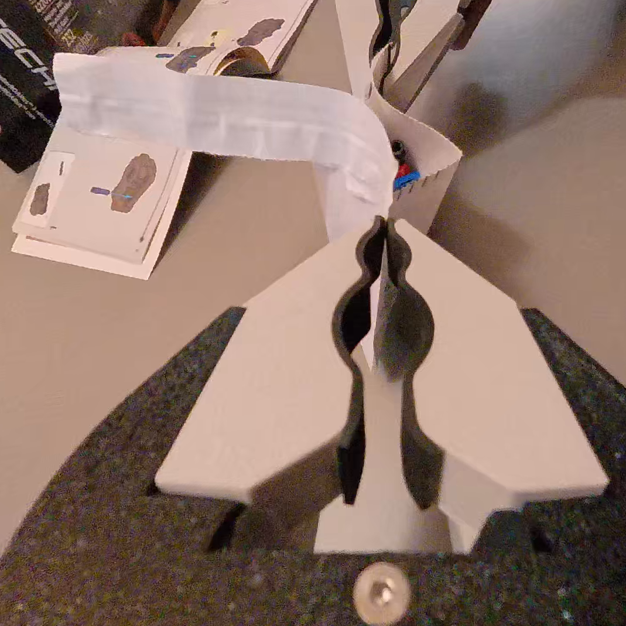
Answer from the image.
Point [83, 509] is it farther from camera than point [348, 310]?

No

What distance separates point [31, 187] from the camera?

358 mm

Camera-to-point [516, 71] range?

256 mm

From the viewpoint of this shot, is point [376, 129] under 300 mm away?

Yes

